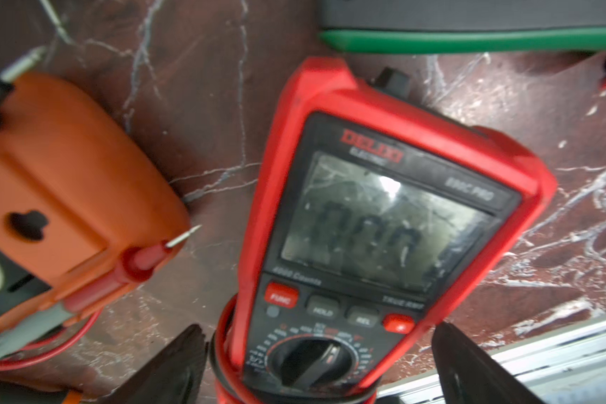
Which side of the image is free of the display, right or left?
Answer: left
On which side should I place a label so it stays clear of the red multimeter, right or left?
Answer: left
